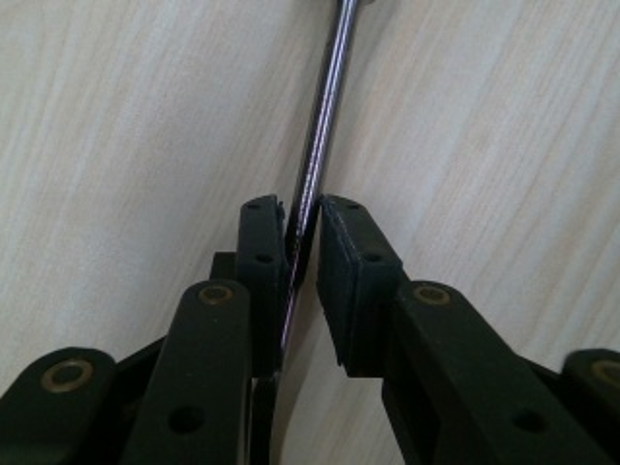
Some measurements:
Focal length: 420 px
[request] Is point (x=155, y=398) nearer to the camera than point (x=371, y=444), or the other way round?
[reply] point (x=155, y=398)
[request] Is the thin metal shaft at pixel (x=326, y=117) nearer to the camera than point (x=462, y=341), or the other way round?
[reply] point (x=462, y=341)
[request] Is point (x=270, y=297) nearer to the camera than point (x=225, y=200), or the other way round?
[reply] point (x=270, y=297)
[request] Is the gap between the camera and point (x=591, y=82) smaller than 8 cm? Return a boolean.
[reply] false
[request] How far is point (x=26, y=247) from me, looking through this camera? In cm, please. No need to be exact. Leave out the unit.
[reply] 12
[request] I'm wondering how far point (x=155, y=398) is from the thin metal shaft at pixel (x=326, y=117). In cm, please. No need to be exact. Leave out the unit.
[reply] 8
[request] How far would I have to move to get from point (x=591, y=82) to point (x=225, y=200) in a straight line? In cm, please. No need to be exact. Leave out the unit.
[reply] 10
